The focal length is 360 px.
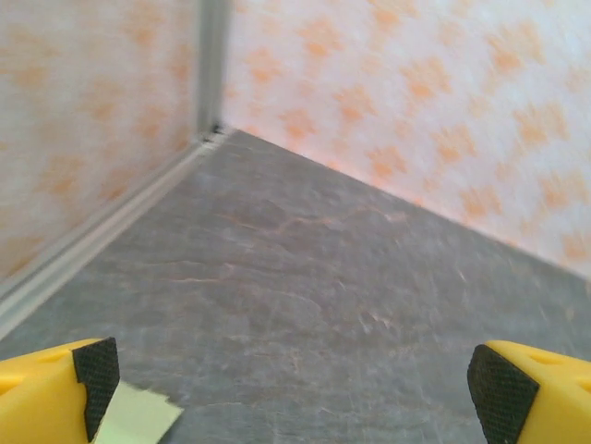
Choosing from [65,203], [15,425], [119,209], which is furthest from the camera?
[119,209]

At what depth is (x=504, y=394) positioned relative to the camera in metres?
0.081

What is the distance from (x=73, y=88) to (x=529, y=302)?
1.843ft

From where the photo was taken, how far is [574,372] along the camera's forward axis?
0.237ft

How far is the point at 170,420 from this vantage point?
27.2cm

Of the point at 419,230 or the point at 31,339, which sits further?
the point at 419,230

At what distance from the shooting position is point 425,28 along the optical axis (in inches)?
16.09

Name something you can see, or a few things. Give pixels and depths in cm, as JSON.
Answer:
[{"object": "paper box", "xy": [138, 421], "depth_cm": 26.8}]

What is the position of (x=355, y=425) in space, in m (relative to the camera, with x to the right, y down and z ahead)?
(0.054, 0.170, 0.304)

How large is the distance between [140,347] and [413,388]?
25.0 cm

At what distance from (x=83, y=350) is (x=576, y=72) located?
492mm

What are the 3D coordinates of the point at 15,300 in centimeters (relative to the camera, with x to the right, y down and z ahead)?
(-24.8, 6.9, 32.3)

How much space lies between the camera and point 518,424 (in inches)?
3.00

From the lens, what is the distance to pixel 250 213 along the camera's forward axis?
45.0 cm

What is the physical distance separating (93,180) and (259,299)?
0.808 feet

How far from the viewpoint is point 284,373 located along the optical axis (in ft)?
1.058

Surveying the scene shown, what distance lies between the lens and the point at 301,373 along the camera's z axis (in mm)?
325

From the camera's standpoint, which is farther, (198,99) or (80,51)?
(198,99)
